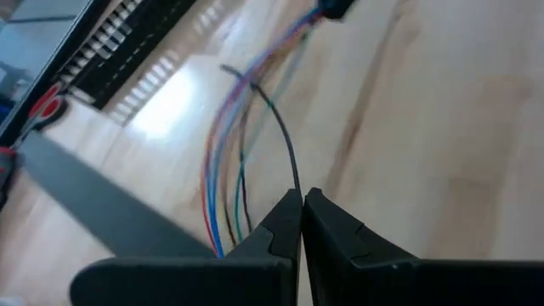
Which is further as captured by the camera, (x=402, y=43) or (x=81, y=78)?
(x=81, y=78)

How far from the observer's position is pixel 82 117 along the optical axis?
36.6 centimetres

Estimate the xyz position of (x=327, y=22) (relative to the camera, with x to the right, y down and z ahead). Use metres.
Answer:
(0.051, -0.127, 0.261)

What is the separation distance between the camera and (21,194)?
1.148 ft

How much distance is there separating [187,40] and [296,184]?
0.246m

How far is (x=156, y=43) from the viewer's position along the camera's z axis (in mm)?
361

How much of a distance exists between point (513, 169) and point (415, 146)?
5.4 centimetres

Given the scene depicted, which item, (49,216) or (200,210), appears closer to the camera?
(200,210)

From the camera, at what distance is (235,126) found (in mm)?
255

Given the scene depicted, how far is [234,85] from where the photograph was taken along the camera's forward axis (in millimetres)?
277

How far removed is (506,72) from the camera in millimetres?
181

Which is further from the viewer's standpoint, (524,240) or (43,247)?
(43,247)

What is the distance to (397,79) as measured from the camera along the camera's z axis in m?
0.210

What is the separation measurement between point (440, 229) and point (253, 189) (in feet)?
0.428

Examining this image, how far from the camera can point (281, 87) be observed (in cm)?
25.2

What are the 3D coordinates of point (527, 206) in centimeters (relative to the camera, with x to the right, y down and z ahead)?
(13.9, 2.8, 15.0)

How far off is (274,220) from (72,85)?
0.358m
